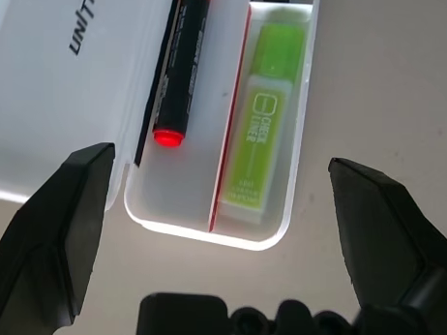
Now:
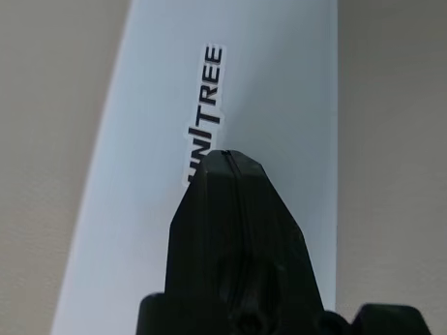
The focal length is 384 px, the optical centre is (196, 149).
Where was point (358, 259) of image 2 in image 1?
[330, 146]
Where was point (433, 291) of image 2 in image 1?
[375, 163]
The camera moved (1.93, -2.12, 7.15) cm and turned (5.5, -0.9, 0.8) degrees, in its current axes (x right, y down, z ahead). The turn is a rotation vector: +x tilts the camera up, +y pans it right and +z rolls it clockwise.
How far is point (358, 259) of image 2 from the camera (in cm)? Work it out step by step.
In image 1: (330, 146)
Lens distortion: small
With the camera's turn undone = (330, 146) rotated by (-5.5, 0.9, -0.8) degrees = (338, 181)
Shift in y = 181 - 259 = -78 px
Pixels from centre = 181 - 149 = 32 px
Depth = (focal length * move down - pixels from centre * move ahead) / shift = (384 * (-2.12) - 32 * 7.15) / (-78) = (-814.08 - 228.8) / (-78) = -1042.88 / (-78) = 13.4 cm
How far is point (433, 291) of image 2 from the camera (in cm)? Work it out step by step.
In image 1: (375, 163)
Lens distortion: small
With the camera's turn undone = (375, 163) rotated by (-5.5, 0.9, -0.8) degrees = (384, 198)
Shift in y = 198 - 291 = -93 px
Pixels from centre = 198 - 149 = 49 px
Depth = (focal length * move down - pixels from centre * move ahead) / shift = (384 * (-2.12) - 49 * 7.15) / (-93) = (-814.08 - 350.35) / (-93) = -1164.43 / (-93) = 12.5 cm
